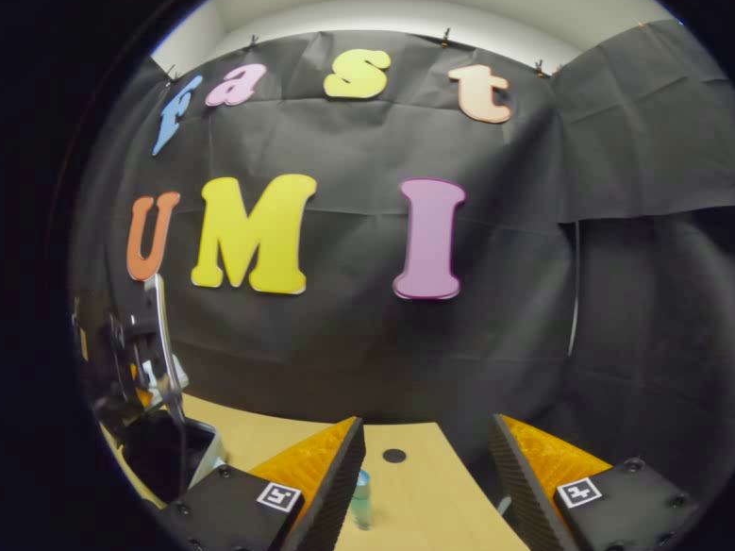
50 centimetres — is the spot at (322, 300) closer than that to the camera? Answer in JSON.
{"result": false}
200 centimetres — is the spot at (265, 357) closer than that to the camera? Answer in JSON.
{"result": true}
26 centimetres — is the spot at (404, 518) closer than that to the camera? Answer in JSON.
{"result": false}
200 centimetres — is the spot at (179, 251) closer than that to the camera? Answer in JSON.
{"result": true}
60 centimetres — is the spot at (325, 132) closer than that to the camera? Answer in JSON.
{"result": false}
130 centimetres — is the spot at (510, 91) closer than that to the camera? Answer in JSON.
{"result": true}
